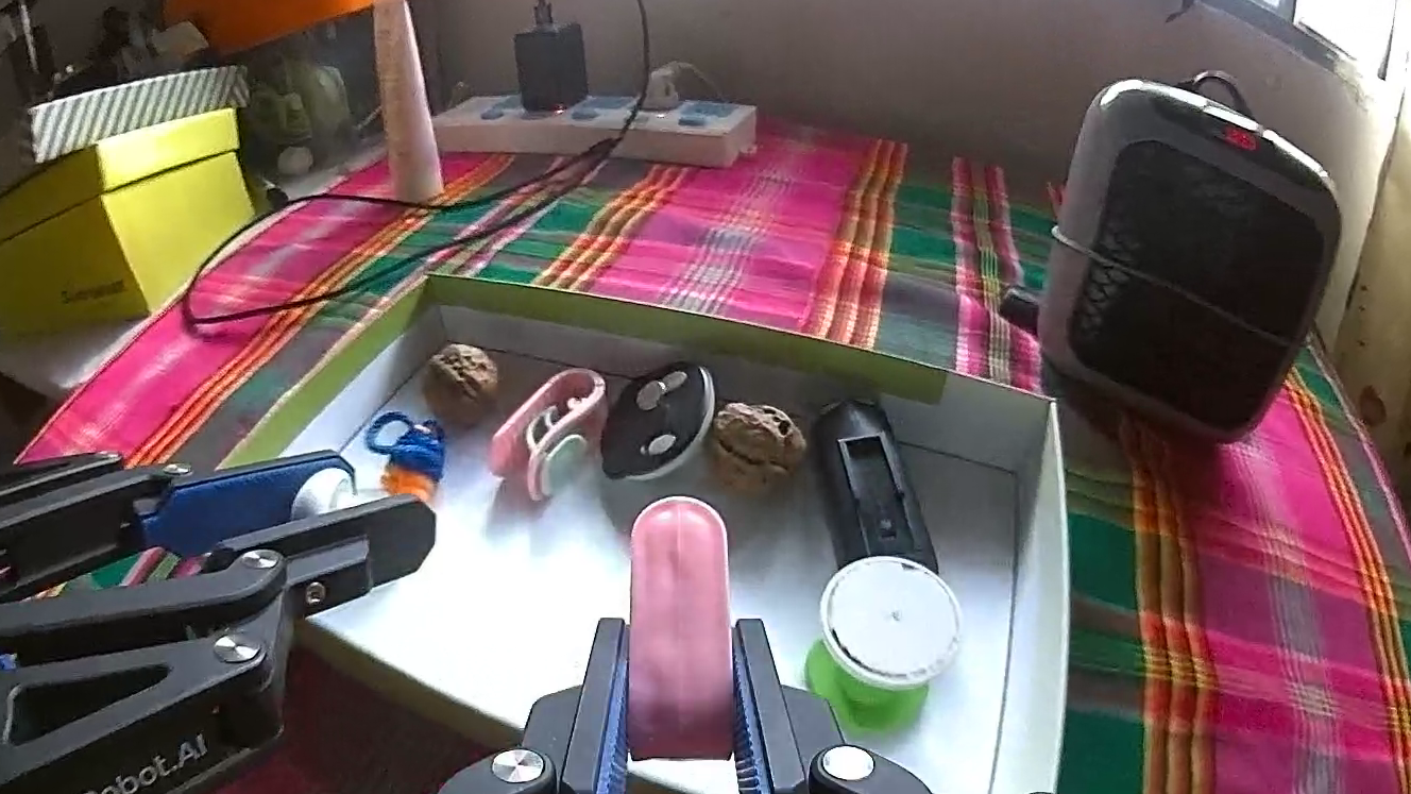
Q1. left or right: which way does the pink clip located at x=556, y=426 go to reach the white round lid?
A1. right

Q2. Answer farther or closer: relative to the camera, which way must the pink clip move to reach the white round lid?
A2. closer

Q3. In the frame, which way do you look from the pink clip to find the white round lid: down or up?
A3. down

